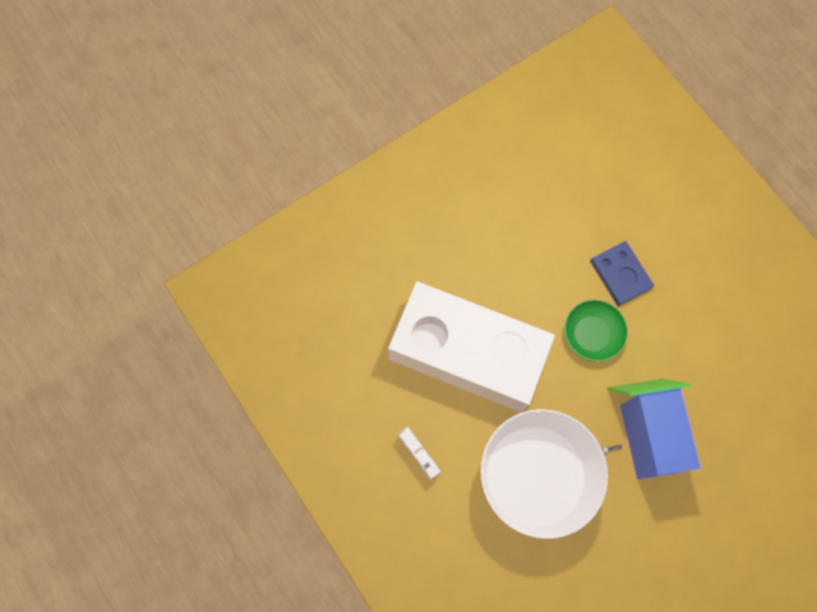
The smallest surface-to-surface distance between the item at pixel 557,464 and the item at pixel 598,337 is 9.6 cm.
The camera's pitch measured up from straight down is 15°.
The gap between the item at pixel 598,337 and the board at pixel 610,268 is 1.2 cm.
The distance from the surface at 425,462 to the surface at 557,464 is 17.7 cm.
